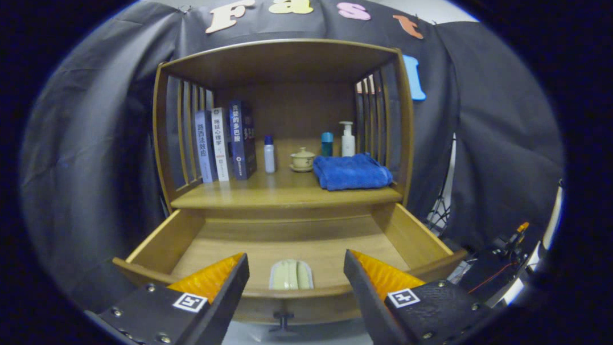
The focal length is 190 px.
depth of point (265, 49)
Approx. 32.4 centimeters
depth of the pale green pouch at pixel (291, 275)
Approx. 26.2 centimeters
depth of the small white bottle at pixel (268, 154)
Approx. 58.5 centimeters
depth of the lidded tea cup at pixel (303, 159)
Approx. 58.4 centimeters
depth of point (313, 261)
Approx. 34.1 centimeters
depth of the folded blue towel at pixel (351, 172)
Approx. 41.5 centimeters
